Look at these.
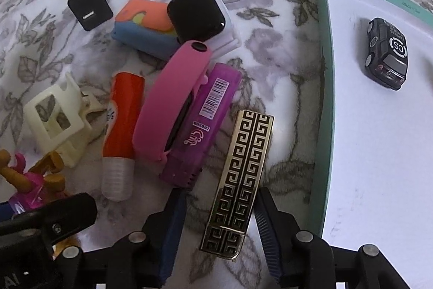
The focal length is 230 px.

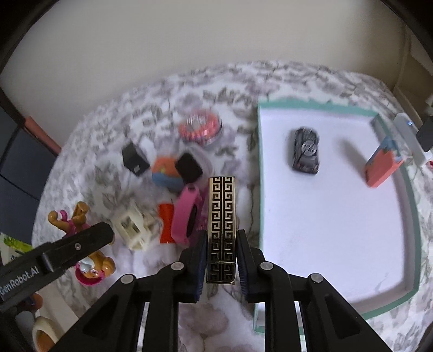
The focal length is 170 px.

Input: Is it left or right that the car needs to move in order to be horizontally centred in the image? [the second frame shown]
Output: Left.
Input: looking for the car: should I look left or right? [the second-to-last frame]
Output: Right.
